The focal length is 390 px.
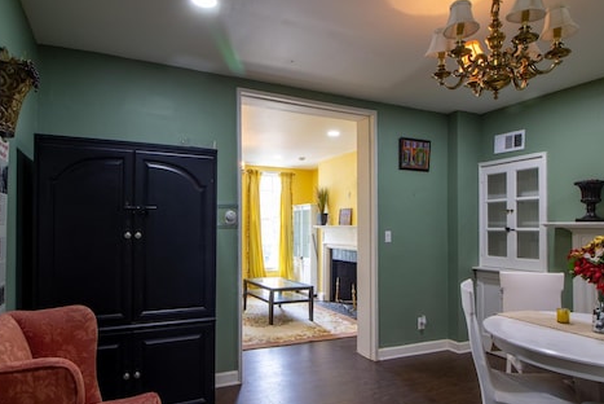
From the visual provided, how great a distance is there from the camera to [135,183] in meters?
2.43

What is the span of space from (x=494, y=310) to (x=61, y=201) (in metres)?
3.89

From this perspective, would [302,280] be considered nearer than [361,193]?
No

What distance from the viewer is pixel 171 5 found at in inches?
89.9

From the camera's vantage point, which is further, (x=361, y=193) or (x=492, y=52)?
(x=361, y=193)

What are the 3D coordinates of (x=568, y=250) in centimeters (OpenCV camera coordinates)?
(236, 43, 335)

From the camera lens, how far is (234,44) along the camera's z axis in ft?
8.98

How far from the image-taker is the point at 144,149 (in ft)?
8.08

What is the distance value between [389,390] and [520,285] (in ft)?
4.27

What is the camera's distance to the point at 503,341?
1.91 meters

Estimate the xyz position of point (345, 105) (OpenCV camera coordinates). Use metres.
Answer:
(0.43, -0.93, 3.82)

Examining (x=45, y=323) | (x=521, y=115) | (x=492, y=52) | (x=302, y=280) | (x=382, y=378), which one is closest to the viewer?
(x=45, y=323)

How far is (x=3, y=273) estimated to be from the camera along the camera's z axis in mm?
1904

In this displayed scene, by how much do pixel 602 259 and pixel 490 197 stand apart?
223 cm

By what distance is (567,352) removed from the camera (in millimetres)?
1664

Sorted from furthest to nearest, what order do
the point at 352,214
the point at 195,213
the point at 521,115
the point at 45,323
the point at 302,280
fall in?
the point at 302,280 > the point at 352,214 > the point at 521,115 > the point at 195,213 > the point at 45,323

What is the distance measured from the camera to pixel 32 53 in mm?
2625

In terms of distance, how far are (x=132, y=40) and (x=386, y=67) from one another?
1852 mm

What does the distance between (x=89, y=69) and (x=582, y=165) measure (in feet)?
13.2

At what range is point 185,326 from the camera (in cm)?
247

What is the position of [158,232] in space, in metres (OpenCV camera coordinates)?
(-0.90, 0.20, 2.47)

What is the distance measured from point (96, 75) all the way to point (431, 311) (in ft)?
12.3

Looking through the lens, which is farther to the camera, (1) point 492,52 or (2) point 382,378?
(2) point 382,378
